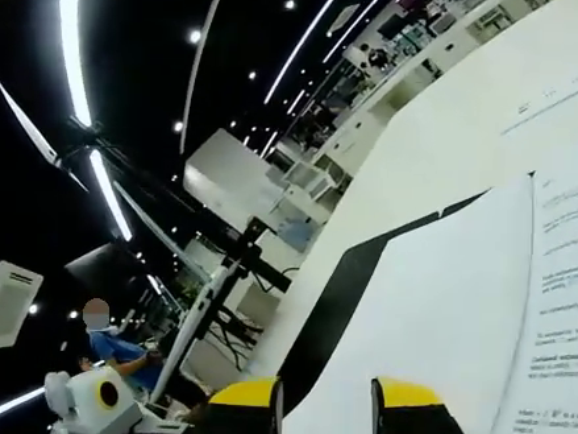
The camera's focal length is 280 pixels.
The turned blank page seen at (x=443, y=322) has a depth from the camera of 14.9 cm.
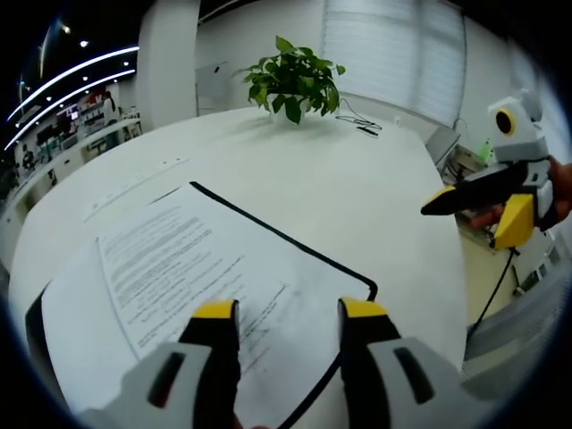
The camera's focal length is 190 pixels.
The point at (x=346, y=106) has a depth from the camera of 188.1 cm.
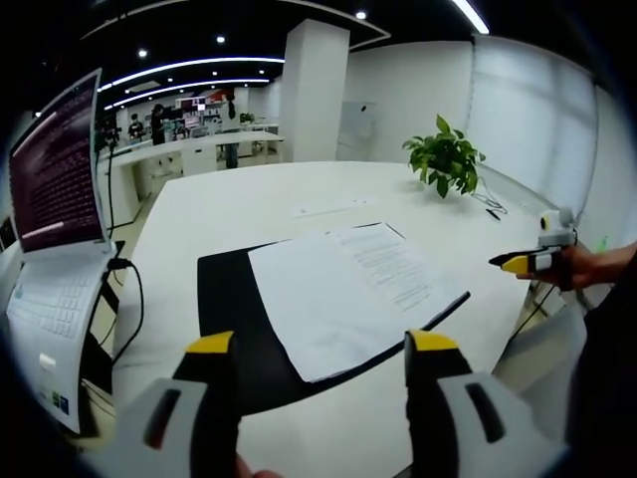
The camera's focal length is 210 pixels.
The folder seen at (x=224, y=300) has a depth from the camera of 31.2 cm.
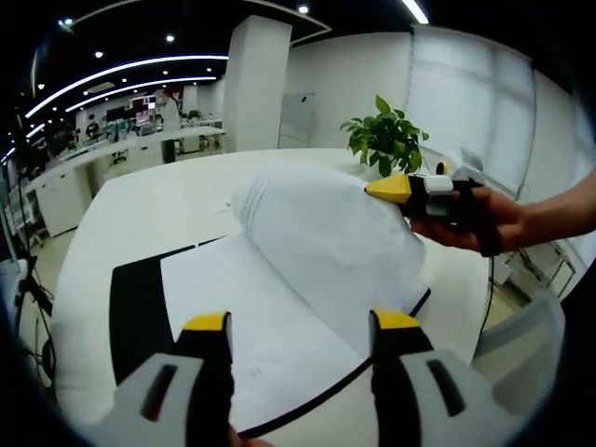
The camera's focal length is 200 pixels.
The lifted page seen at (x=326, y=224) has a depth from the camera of 22.1 cm.
